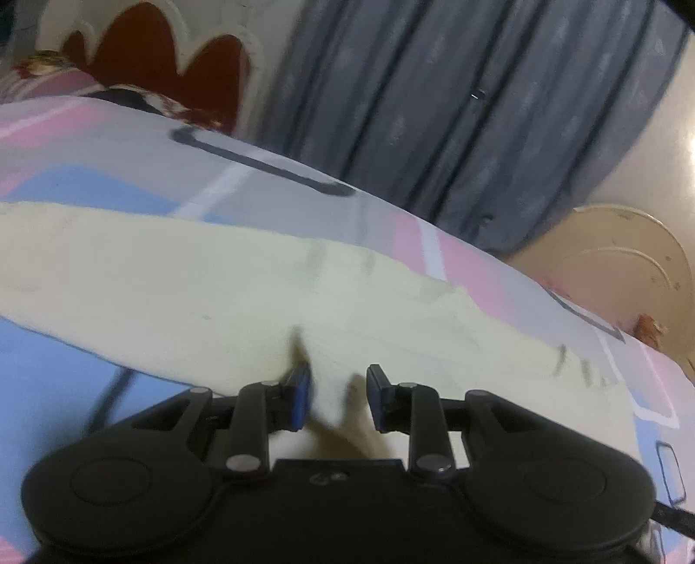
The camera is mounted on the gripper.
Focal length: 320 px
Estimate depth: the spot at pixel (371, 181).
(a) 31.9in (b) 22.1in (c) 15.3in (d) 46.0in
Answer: d
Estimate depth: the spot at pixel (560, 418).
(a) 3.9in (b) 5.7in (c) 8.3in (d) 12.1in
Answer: c
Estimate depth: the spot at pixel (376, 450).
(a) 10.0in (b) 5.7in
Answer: b
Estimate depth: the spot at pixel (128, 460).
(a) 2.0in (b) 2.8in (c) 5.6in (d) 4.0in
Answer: a
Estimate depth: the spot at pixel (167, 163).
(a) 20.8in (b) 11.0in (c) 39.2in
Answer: b
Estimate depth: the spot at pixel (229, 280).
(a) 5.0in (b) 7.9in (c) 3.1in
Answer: b
